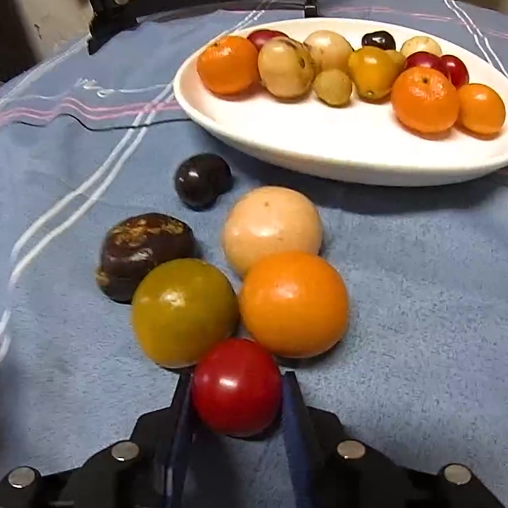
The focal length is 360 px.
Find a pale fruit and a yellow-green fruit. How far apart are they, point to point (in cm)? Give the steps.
Pale fruit: pixel (274, 230), depth ≈ 13.8 cm
Yellow-green fruit: pixel (182, 312), depth ≈ 12.0 cm
Gap in the image plane ≈ 4.5 cm
Depth gap = 13.8 - 12.0 = 1.8 cm
Total distance = √(gap in the image plane² + depth gap²) = √(4.5² + 1.8²) = 4.8 cm
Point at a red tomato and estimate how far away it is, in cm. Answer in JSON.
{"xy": [236, 387], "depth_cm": 10.6}
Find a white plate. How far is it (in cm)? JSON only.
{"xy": [349, 145], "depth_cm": 19.4}
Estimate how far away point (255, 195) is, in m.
0.150
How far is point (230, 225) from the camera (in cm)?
15.0
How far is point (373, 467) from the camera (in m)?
0.071
